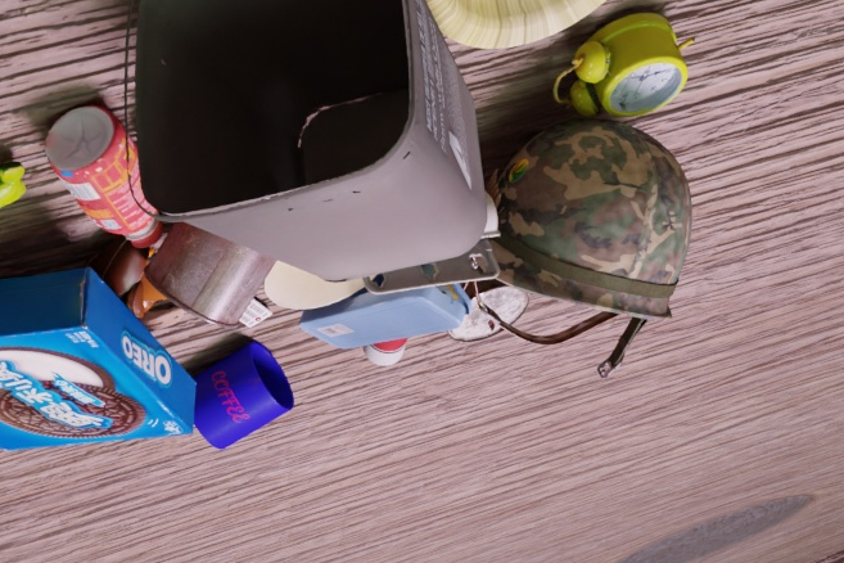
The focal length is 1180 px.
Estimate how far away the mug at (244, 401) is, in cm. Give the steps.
Edge pixels: (194, 424), (283, 370)
True span ≈ 10.6 cm
Span in the image = √((283 - 194)² + (424 - 370)²) = 104 px
Distance = focal length · true span / span in the image = 1180 · 10.6 / 104 = 120.3 cm
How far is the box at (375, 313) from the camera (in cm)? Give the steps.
Edge pixels: (302, 328), (469, 299)
True span ≈ 15.8 cm
Span in the image = √((469 - 302)² + (328 - 299)²) = 169 px
Distance = focal length · true span / span in the image = 1180 · 15.8 / 169 = 110.3 cm
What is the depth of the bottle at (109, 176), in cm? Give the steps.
Edge pixels: (77, 106), (142, 249)
True span ≈ 12.0 cm
Span in the image = √((142 - 77)² + (249 - 106)²) = 157 px
Distance = focal length · true span / span in the image = 1180 · 12.0 / 157 = 90.2 cm
